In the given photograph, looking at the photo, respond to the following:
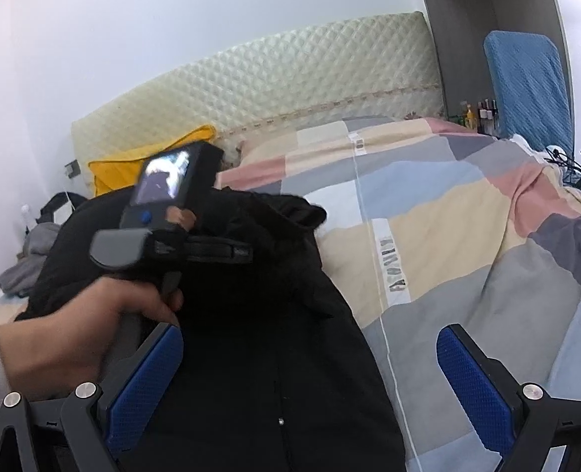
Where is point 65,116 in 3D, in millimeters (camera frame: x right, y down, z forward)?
(-1252, -651, 1250)

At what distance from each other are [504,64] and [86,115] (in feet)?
5.716

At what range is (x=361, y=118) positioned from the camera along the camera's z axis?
1.021 meters

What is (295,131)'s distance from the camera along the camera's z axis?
1.101 meters

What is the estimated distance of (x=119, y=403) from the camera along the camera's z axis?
0.065 metres

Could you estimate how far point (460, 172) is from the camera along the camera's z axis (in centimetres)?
52.8

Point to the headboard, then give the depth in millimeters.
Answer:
(285, 73), 1089 millimeters

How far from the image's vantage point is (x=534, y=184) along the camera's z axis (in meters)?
0.411

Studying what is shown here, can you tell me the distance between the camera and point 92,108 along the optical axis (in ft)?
4.050

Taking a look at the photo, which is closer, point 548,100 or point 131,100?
point 548,100

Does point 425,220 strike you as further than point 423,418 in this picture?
Yes

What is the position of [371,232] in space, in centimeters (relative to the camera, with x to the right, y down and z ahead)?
(12.8, -0.6, 47.1)

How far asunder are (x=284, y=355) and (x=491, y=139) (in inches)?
31.83

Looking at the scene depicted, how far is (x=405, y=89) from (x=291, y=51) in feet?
1.586

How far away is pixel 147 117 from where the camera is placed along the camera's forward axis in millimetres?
1168

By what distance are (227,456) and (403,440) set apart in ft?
0.385

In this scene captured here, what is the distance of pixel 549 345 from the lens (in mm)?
183

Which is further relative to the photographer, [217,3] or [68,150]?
[68,150]
